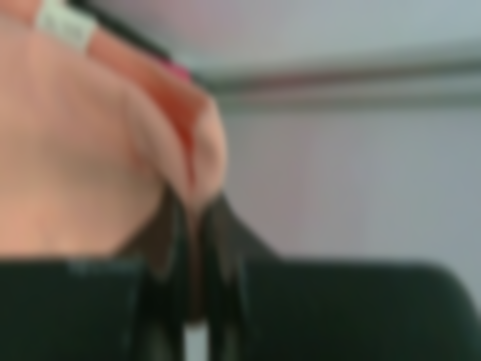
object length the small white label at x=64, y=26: 2.4cm
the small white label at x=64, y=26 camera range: 15.1cm
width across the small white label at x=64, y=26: 1.3cm
